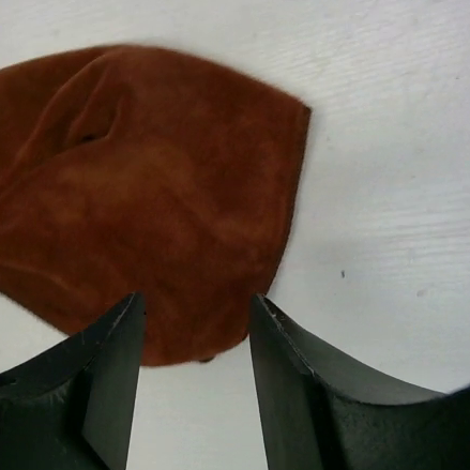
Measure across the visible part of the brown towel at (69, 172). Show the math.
Real size ≈ 18.6 cm
Opposite edges: (28, 309), (108, 46)
Size in pixels = √((108 − 28)² + (309 − 46)²) = 275 px
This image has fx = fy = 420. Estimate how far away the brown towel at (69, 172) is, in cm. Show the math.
Depth = focal length × real size ÷ size in pixels = 420 × 18.6 ÷ 275 = 28.4 cm
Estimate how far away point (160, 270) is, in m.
0.26
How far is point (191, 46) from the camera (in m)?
0.23
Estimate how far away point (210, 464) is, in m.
0.31
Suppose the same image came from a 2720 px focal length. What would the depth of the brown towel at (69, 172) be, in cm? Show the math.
Depth = focal length × real size ÷ size in pixels = 2720 × 18.6 ÷ 275 = 184.0 cm
